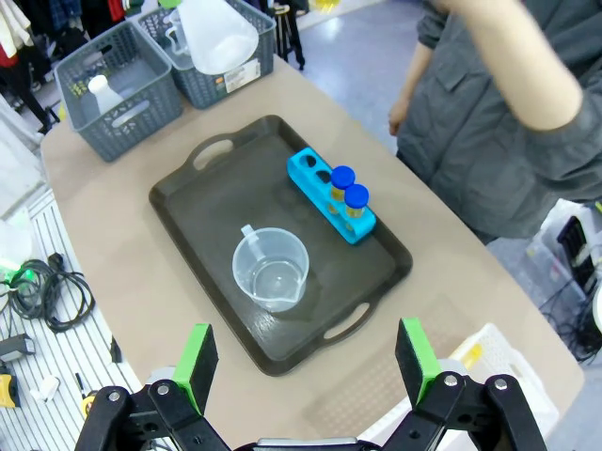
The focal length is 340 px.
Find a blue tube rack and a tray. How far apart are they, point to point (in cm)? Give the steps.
Blue tube rack: pixel (308, 169), depth ≈ 53.9 cm
Tray: pixel (203, 206), depth ≈ 58.0 cm
Difference in the image plane ≈ 18.9 cm
Depth difference = 58.0 - 53.9 = 4.1 cm
Total distance = √(difference in the image plane² + depth difference²) = √(18.9² + 4.1²) = 19.3 cm
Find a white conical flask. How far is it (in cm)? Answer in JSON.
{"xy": [222, 39], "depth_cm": 32.5}
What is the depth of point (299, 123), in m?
0.653
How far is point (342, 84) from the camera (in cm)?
191.4
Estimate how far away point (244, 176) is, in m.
0.602
